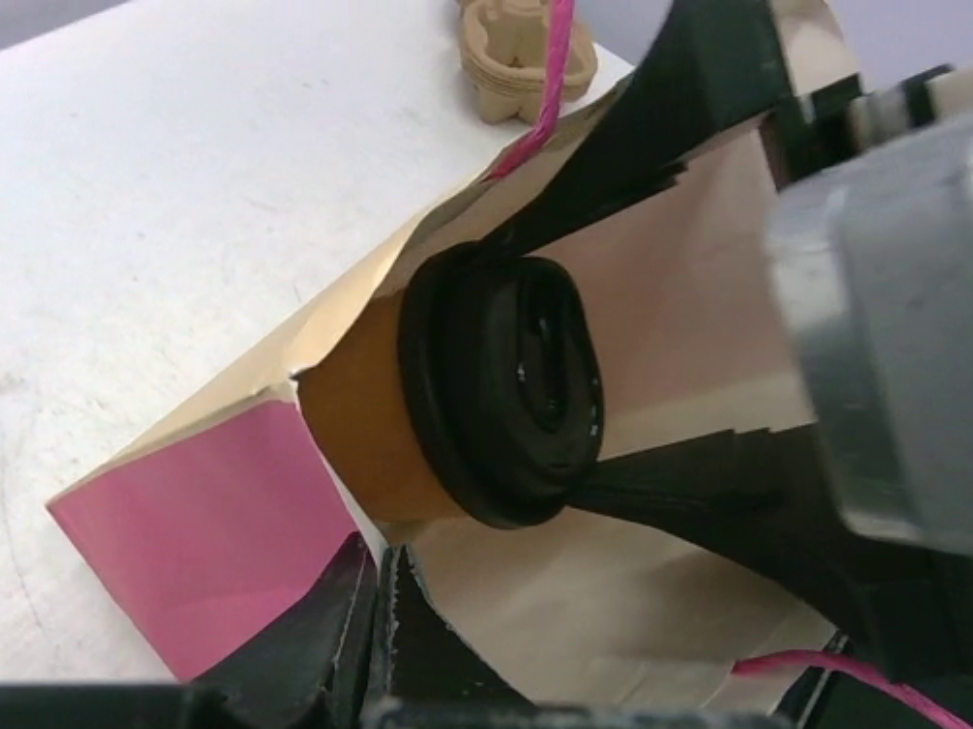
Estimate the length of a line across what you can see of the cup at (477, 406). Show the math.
Actual size ≈ 7.9 cm
Edges: (396, 296), (555, 513)
Size in pixels = sqrt((555 - 396)^2 + (513 - 296)^2) = 269 px
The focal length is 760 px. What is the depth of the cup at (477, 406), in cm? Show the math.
Depth = focal length * actual size / size in pixels = 760 * 7.9 / 269 = 22.3 cm
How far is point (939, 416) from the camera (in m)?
0.07
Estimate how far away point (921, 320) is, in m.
0.07
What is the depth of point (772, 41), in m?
0.11
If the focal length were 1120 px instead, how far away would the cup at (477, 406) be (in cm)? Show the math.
Depth = focal length * actual size / size in pixels = 1120 * 7.9 / 269 = 32.9 cm
